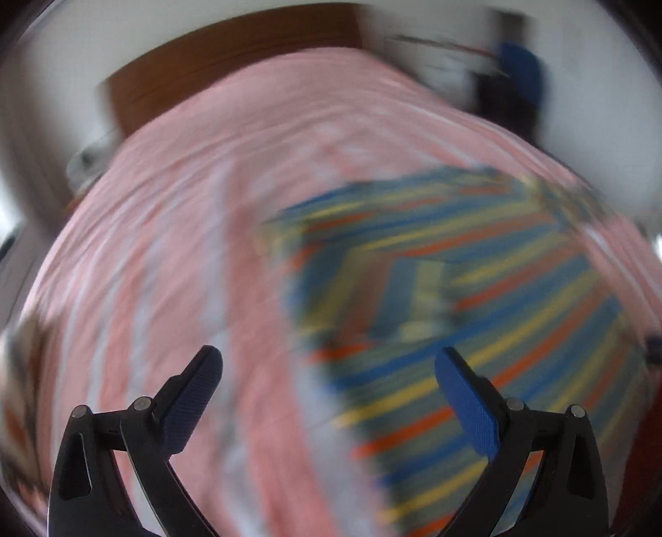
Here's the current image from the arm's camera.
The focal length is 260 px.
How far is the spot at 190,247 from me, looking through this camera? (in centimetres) 33.0 centimetres.
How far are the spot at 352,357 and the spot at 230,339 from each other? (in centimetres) 11.8 centimetres.
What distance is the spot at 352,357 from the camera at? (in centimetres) 20.5 centimetres.
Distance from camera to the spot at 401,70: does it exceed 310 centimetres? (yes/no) No.
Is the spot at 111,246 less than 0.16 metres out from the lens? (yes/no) No.
